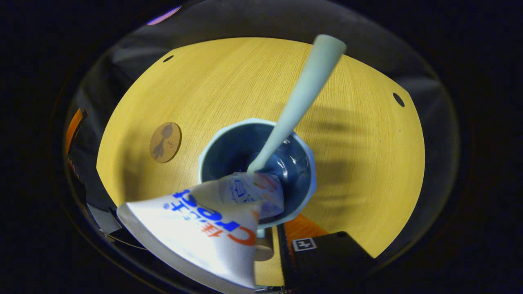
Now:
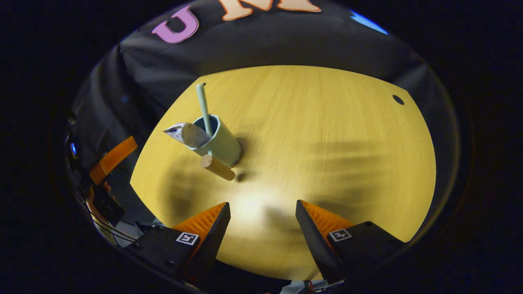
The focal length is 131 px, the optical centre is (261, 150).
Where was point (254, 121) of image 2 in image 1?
[200, 101]
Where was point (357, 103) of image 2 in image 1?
[347, 92]
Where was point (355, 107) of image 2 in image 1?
[344, 96]
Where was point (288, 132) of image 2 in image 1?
[238, 118]
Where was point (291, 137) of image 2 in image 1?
hidden
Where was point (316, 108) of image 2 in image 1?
[287, 89]
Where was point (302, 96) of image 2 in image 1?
[272, 72]
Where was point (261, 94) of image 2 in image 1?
[221, 66]
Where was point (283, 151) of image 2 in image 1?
hidden
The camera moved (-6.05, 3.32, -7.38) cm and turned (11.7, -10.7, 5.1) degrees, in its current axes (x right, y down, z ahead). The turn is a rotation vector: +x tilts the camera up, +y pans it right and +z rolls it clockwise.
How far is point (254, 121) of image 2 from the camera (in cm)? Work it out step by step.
In image 1: (200, 101)
Lens distortion: too large to triangulate
Depth ≈ 31.9 cm
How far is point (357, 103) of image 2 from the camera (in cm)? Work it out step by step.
In image 1: (347, 92)
Lens distortion: too large to triangulate
Depth ≈ 26.9 cm
